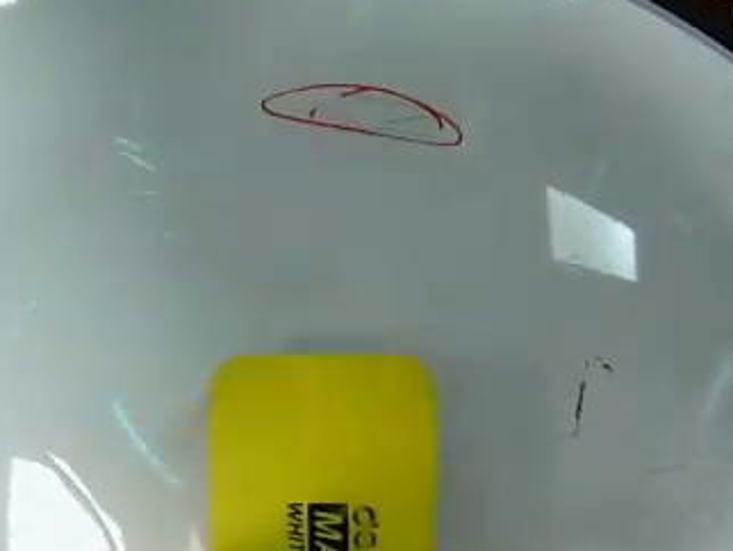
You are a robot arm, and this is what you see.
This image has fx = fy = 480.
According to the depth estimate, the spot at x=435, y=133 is 157 millimeters from the camera.
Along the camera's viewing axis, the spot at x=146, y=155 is 140 millimeters out.
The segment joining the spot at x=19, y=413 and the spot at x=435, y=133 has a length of 158 millimeters.
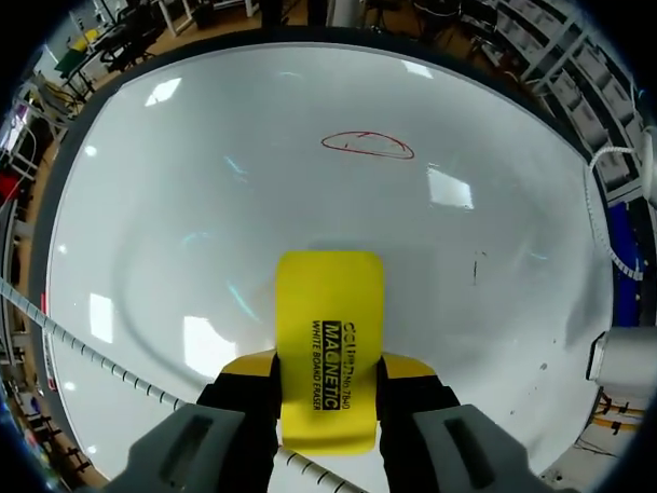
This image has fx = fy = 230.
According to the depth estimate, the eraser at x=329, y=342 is 98 millimeters from the camera.
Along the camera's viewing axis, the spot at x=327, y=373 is 95 millimeters out.
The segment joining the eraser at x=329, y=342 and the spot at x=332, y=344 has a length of 2 millimeters.
